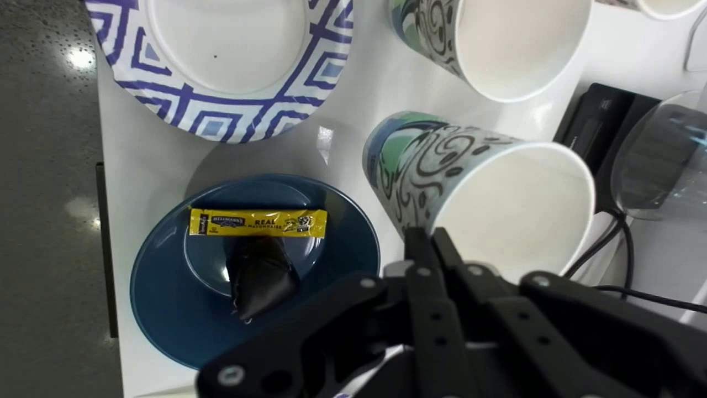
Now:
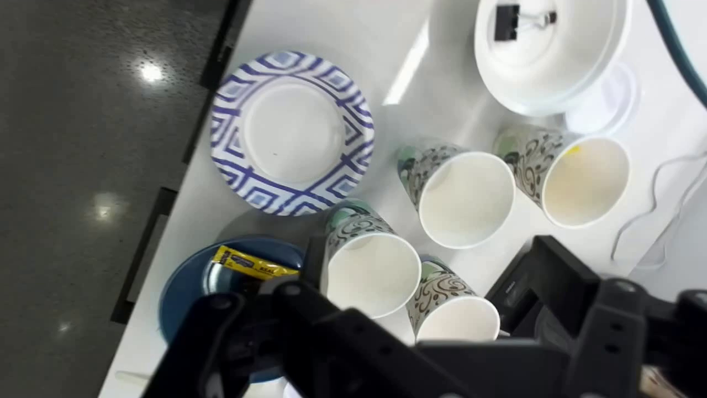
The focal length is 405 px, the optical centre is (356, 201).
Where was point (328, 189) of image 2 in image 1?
[307, 82]
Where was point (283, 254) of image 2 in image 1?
[279, 193]
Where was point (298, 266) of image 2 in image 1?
[304, 205]
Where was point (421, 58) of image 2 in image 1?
out of view
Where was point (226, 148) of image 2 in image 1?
[136, 63]
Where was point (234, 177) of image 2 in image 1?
[165, 104]
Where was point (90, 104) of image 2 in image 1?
[11, 106]
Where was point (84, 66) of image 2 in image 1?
out of view
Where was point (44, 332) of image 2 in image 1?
[79, 354]
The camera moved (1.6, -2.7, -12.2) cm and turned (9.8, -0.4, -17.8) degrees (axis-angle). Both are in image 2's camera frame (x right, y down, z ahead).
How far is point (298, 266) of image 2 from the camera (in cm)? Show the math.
Match in image 1: (304, 205)
Lens distortion: small
Corrected for the turn = (304, 205) rotated by (-9.8, 0.4, 17.8) degrees = (297, 258)
Disparity in y = 258 - 266 = -8 px, too small to triangulate
Depth by eye: about 46.1 cm
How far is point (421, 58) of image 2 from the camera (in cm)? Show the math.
Match in image 1: out of view, so can't triangulate
Depth by eye: about 40.3 cm
